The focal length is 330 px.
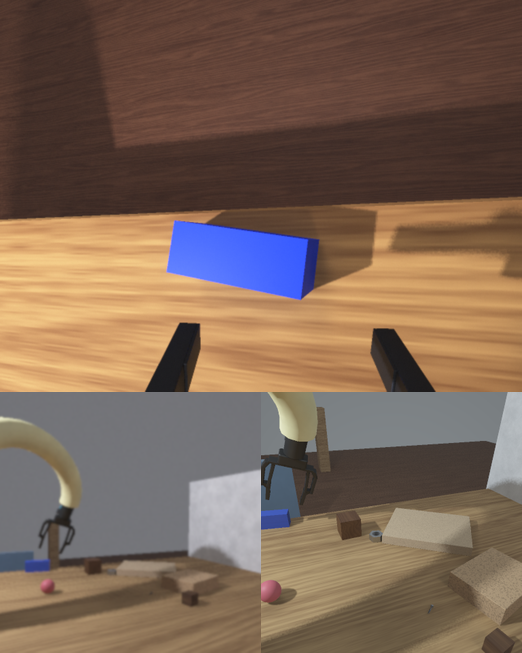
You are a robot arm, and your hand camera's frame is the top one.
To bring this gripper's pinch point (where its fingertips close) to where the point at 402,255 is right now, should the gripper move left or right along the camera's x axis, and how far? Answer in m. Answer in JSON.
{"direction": "right", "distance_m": 0.078}

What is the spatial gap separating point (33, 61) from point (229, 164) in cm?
112.2

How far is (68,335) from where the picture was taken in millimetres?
283

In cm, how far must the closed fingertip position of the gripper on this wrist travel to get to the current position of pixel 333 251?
9.1

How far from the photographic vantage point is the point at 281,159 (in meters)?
1.04

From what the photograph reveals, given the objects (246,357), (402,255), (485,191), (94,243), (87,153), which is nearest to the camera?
(402,255)

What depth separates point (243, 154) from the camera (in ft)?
3.56

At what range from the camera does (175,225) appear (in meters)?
0.21

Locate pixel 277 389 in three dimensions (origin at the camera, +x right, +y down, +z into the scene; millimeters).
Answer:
(11, 130, 220)

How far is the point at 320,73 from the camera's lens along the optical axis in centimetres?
103.2

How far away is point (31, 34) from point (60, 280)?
171.3cm

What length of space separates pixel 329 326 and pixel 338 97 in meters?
0.90

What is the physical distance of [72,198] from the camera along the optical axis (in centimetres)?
130.4

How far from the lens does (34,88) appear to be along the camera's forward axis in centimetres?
145.7

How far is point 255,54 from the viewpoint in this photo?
1117 mm

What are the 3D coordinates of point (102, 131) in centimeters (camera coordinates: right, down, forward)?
(-62.5, -25.4, 129.6)

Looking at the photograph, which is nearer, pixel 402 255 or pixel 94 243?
pixel 402 255

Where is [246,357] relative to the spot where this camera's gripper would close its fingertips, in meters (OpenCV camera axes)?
(-0.021, 0.053, 0.090)

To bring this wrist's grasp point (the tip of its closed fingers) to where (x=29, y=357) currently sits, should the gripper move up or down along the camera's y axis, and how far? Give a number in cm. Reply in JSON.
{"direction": "down", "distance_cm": 8.4}

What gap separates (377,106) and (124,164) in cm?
91.4

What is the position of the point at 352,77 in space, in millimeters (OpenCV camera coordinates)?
(280, -359, 997)

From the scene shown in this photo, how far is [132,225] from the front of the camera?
0.28m

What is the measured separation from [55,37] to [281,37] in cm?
105.7

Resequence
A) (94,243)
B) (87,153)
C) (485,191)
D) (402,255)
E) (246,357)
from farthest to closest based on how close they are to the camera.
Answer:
(87,153), (485,191), (94,243), (246,357), (402,255)

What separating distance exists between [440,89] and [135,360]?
98.5 centimetres

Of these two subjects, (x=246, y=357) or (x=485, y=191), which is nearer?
(x=246, y=357)
